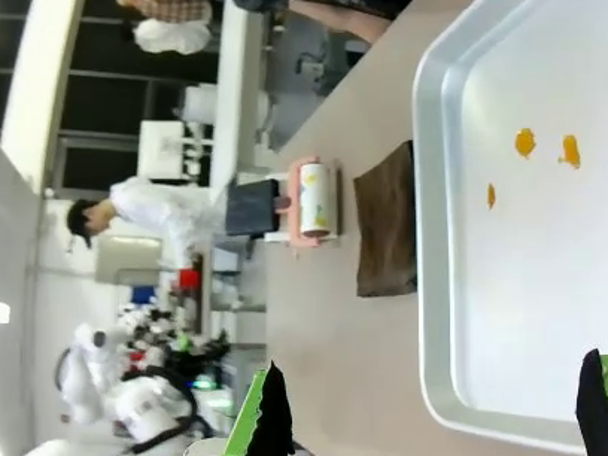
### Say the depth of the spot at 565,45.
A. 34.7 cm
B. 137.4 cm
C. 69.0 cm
A. 34.7 cm

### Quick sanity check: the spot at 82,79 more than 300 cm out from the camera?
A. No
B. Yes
B. Yes

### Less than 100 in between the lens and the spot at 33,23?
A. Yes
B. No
B. No

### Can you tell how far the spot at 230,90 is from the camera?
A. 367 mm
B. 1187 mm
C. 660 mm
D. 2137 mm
D. 2137 mm

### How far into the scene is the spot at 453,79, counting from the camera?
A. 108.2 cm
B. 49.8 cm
B. 49.8 cm

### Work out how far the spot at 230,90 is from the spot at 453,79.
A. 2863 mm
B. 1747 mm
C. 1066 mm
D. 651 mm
B. 1747 mm

